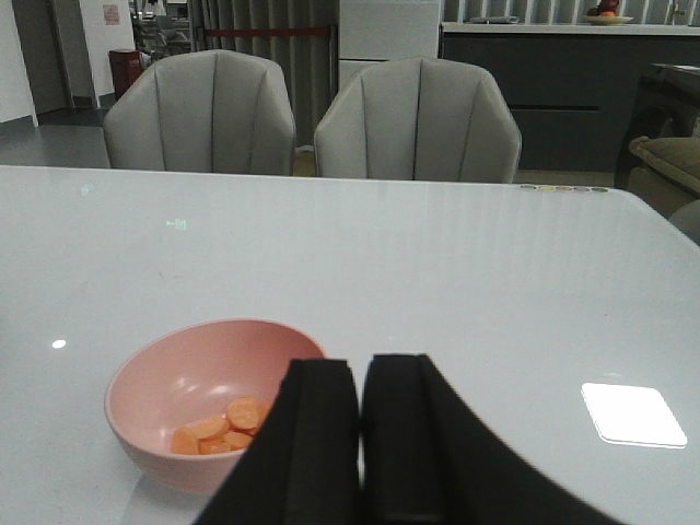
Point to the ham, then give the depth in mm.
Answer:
[224,427], 355 mm

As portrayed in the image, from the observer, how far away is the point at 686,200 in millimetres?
1329

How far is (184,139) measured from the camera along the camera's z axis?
55.59 inches

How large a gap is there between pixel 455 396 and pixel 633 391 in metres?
0.386

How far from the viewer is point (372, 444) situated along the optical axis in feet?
0.295

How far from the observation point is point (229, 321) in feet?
1.319

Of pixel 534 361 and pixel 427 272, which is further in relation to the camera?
pixel 427 272

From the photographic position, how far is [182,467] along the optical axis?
273 mm

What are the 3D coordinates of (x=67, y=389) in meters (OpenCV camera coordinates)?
(-0.210, 0.106, 0.409)

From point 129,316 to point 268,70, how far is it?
999 mm

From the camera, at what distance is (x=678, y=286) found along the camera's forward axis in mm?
576

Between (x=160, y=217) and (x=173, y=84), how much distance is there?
761mm

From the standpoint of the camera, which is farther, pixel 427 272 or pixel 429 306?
pixel 427 272

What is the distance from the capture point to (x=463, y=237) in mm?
688

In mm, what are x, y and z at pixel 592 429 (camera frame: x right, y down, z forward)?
(170, 124, 377)

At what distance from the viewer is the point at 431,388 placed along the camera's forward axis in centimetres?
10.0

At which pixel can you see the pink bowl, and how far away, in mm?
(208, 394), 387 mm

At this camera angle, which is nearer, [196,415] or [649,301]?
[196,415]

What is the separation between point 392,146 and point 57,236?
837 mm
